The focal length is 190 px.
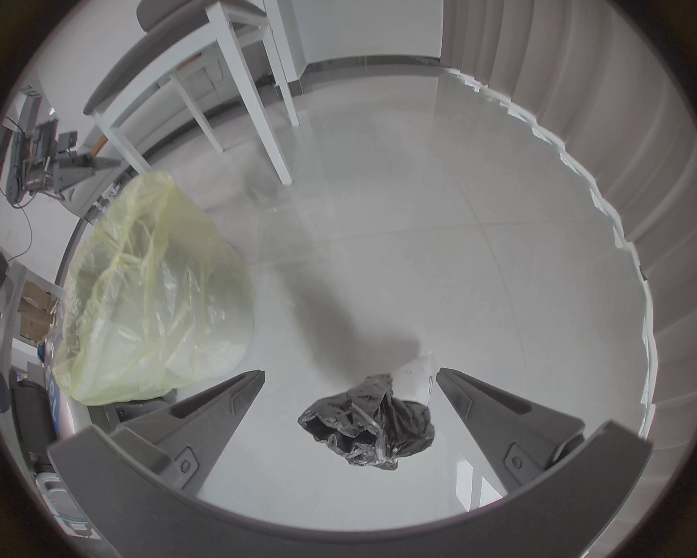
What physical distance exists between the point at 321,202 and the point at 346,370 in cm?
33.3

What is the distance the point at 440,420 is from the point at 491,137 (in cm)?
81.4

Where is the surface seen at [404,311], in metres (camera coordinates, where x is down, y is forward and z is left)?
(0.049, 0.282, -0.086)

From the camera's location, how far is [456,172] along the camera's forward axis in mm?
385

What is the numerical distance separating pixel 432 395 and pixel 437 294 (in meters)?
0.155

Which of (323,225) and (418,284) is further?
(323,225)

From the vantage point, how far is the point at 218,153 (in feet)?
1.972

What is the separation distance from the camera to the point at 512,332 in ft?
0.791

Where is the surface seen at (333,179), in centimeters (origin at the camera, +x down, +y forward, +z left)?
(-23.9, 41.6, 3.7)

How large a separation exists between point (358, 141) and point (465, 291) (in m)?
0.498

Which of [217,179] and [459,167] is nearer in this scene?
[459,167]

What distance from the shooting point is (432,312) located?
0.901 feet

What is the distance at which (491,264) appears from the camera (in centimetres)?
28.9

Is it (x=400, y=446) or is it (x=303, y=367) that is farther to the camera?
(x=303, y=367)

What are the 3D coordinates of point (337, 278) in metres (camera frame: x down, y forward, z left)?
(-0.002, 0.316, 0.018)

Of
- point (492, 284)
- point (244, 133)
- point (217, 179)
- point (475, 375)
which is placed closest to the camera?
point (475, 375)

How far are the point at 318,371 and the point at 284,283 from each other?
15.9 centimetres

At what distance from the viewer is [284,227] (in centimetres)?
37.6

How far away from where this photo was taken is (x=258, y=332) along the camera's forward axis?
0.298 m

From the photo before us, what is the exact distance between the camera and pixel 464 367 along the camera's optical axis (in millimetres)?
237

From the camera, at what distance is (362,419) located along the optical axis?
0.091 metres

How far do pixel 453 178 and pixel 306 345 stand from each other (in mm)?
475

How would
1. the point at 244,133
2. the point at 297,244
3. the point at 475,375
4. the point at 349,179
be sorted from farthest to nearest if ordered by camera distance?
the point at 244,133, the point at 349,179, the point at 297,244, the point at 475,375
